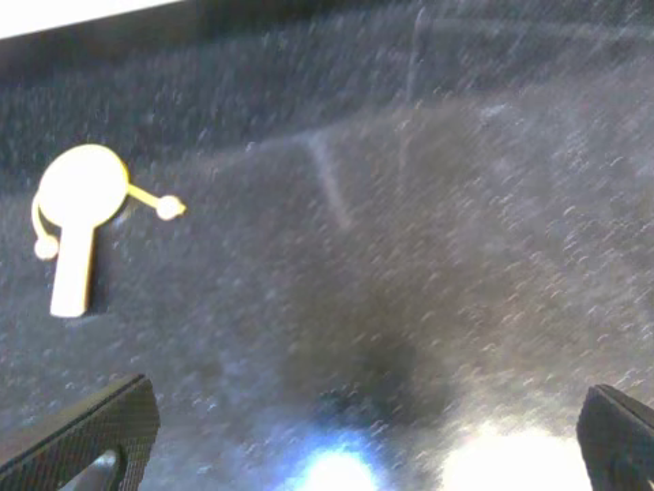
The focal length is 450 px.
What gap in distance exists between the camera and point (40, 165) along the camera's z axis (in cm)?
30.3

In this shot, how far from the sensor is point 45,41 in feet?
1.09

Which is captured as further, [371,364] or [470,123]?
[470,123]

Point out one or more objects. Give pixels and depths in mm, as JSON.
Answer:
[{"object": "drum rattle", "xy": [78, 225], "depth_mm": 281}]

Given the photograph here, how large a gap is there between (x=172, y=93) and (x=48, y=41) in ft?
0.34

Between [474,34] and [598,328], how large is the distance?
0.662ft

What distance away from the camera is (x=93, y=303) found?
0.27 m

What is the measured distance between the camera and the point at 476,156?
265 mm

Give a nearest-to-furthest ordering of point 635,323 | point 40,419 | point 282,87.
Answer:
point 635,323 < point 40,419 < point 282,87

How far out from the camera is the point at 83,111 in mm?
311

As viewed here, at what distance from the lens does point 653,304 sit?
22.6cm

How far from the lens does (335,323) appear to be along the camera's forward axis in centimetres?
24.7

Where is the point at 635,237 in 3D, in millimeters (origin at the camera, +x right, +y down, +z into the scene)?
(176, -4, 238)

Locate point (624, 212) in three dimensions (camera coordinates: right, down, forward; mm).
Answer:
(173, -19, 243)

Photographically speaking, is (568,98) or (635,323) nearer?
(635,323)

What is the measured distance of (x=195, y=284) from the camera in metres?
0.27

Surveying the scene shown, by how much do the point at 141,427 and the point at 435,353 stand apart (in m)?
0.17

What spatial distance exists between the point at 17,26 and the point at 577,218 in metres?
0.30
